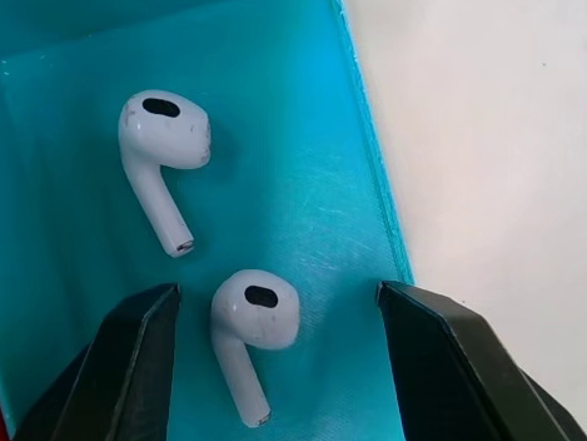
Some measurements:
(1) Compute the norm of the vector from pixel 160,412 to pixel 294,217. Use millimeters.
Solution: Looks like 51mm.
(2) For this image, determine the depth of pixel 172,107. Use millimeters.
Solution: That's 96mm.
(3) Depth to pixel 157,350, please. Use millimeters.
Solution: Its depth is about 75mm.
(4) Please determine whether pixel 342,69 is closer to the camera than pixel 160,412. Yes or no?
Solution: no
(5) Need depth of pixel 383,29 from the camera. Use millimeters.
Solution: Around 112mm.
(6) How far would I have to move to get from pixel 50,127 to pixel 172,107 in a straight line? Use millimeters.
Solution: About 30mm apart.
(7) Checking: how far is pixel 294,217 from my camera right now? Use millimeters.
Solution: About 109mm.
(8) distance from camera to pixel 50,127? Use millimeters.
Solution: About 103mm from the camera.
